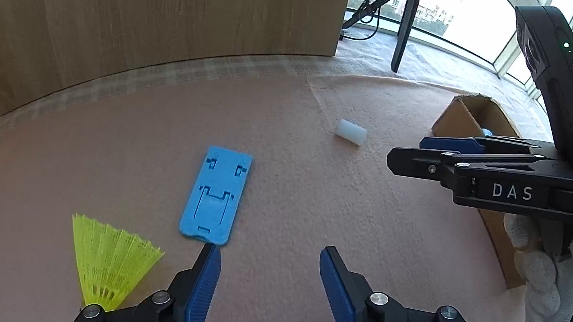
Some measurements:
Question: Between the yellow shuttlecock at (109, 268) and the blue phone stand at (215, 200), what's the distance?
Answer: 0.092 metres

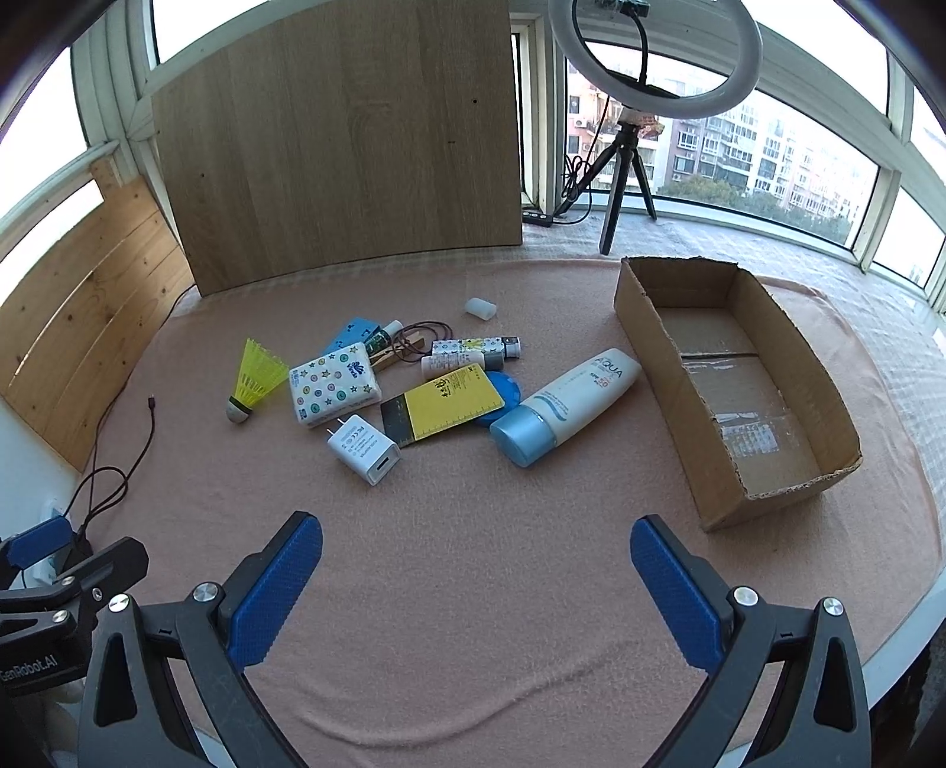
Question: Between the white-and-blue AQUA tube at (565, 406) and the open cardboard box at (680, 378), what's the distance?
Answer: 0.092 metres

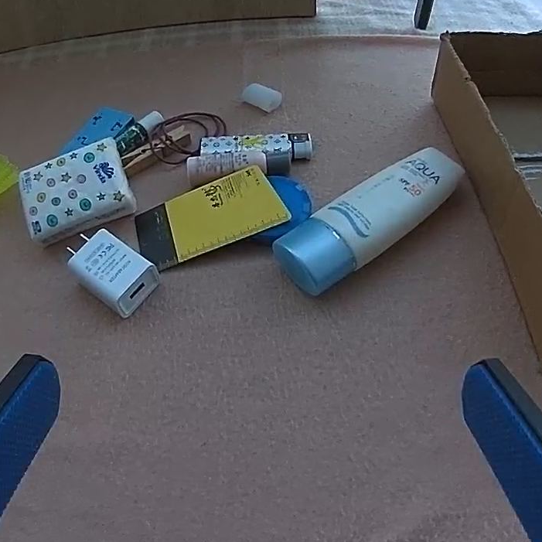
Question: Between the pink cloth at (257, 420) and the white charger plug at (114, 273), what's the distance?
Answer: 0.118 metres

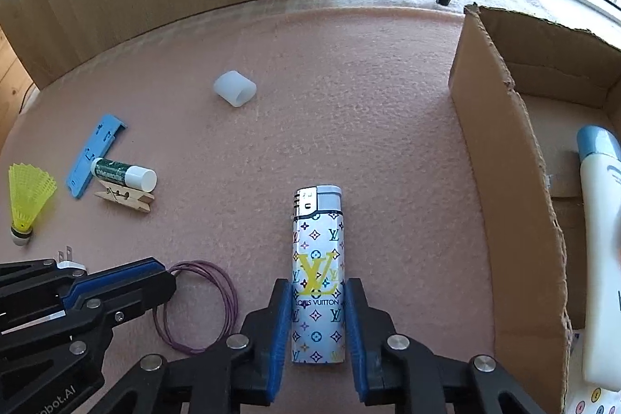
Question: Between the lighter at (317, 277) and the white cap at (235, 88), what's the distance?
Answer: 0.135 metres

